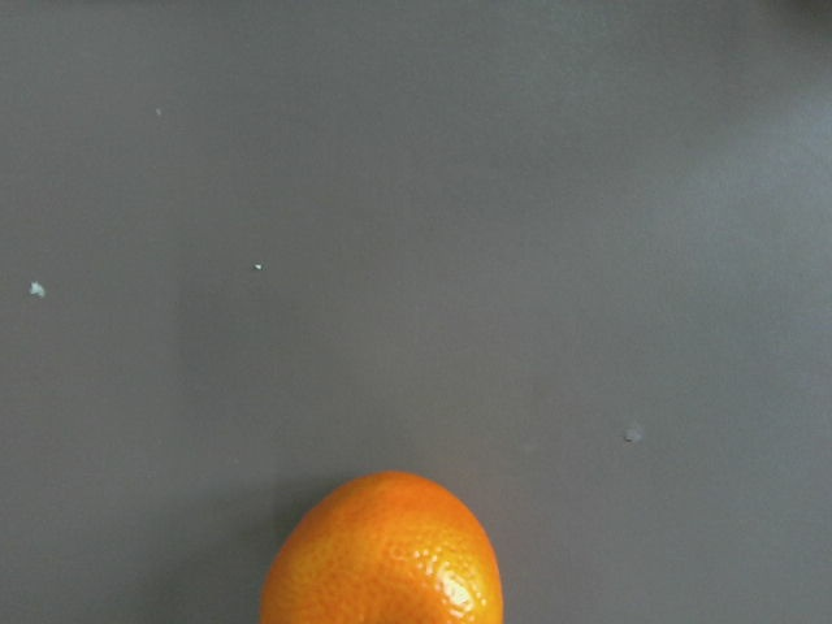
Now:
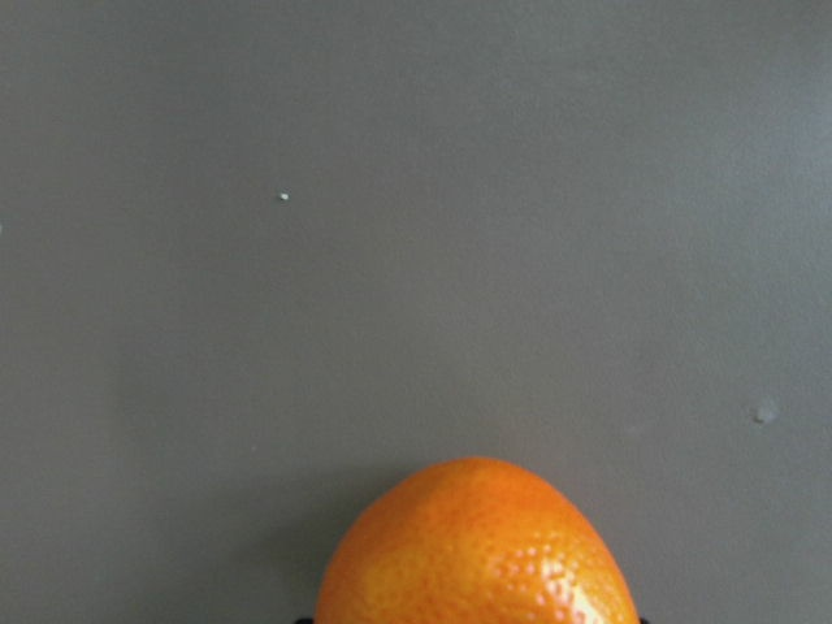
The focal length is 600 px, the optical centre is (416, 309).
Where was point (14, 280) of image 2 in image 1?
[50, 334]
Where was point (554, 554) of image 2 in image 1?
[424, 542]
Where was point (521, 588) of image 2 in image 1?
[397, 566]
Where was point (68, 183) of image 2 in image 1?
[88, 260]
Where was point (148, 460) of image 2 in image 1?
[151, 472]
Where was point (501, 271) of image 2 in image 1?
[419, 322]
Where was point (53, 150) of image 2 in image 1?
[77, 234]
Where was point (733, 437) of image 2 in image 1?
[607, 454]
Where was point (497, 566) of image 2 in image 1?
[381, 551]
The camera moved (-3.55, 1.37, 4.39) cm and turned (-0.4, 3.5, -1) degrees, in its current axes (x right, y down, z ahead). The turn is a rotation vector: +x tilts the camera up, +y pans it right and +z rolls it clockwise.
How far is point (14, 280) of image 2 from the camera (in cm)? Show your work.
In image 1: (50, 334)
Lens distortion: small
With the camera's turn undone = (50, 334) rotated by (0.4, -3.5, 1) degrees = (-3, 324)
Disparity in y = 324 − 280 = 44 px
Pixels from centre = 324 − 309 = 15 px
Depth = (focal length × move down − pixels from centre × move ahead) / disparity = (600 × 1.37 − 15 × 4.39) / 44 = (822 − 65.85) / 44 = 756.15 / 44 = 17.2 cm
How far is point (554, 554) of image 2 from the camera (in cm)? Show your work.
In image 1: (424, 542)
Lens distortion: small
With the camera's turn undone = (424, 542) rotated by (0.4, -3.5, 1) degrees = (383, 537)
Disparity in x = 383 − 554 = -171 px
Pixels from centre = 383 − 416 = -33 px
Depth = (focal length × move right − pixels from centre × move ahead) / disparity = (600 × (-3.55) − (-33) × 4.39) / (-171) = (-2130 − (-144.87)) / (-171) = -1985.13 / (-171) = 11.6 cm
